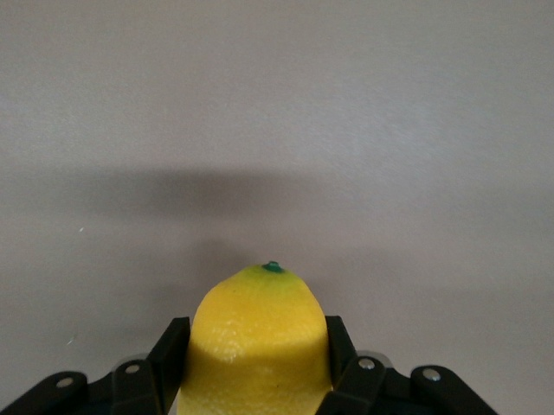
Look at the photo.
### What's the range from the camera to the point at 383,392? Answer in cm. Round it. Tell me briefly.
10 cm, roughly.

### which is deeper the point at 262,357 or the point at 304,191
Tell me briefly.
Farther: the point at 304,191

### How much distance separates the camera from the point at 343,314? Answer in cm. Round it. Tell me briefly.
Estimated at 23 cm.

